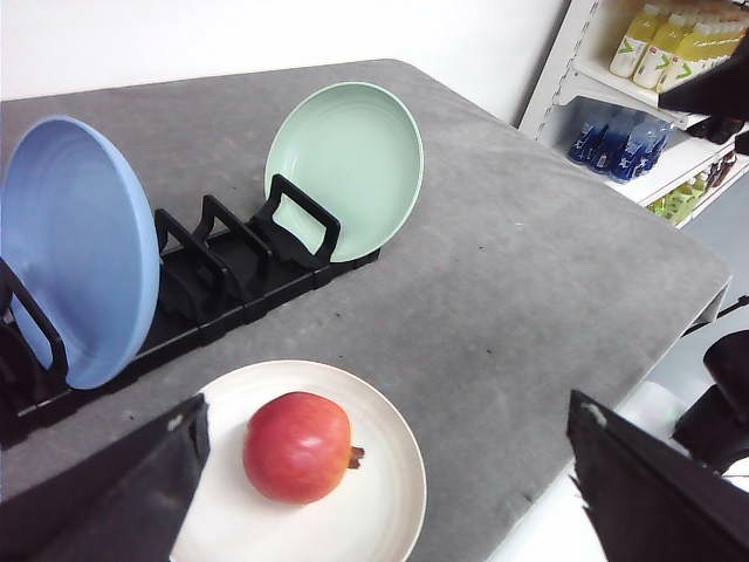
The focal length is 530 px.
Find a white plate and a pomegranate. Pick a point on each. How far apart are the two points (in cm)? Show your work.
White plate: at (370, 518), depth ≈ 40.9 cm
Pomegranate: at (297, 456), depth ≈ 37.0 cm
Gap in the image plane ≈ 7.8 cm
Depth gap = 40.9 - 37.0 = 3.9 cm
Straight-line distance = sqrt(gap in the image plane^2 + depth gap^2) = sqrt(7.8^2 + 3.9^2) = 8.7 cm
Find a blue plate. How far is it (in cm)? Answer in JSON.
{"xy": [76, 221], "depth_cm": 43.1}
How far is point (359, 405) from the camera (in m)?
0.474
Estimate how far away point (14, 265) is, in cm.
44.3
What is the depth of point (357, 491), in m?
0.423
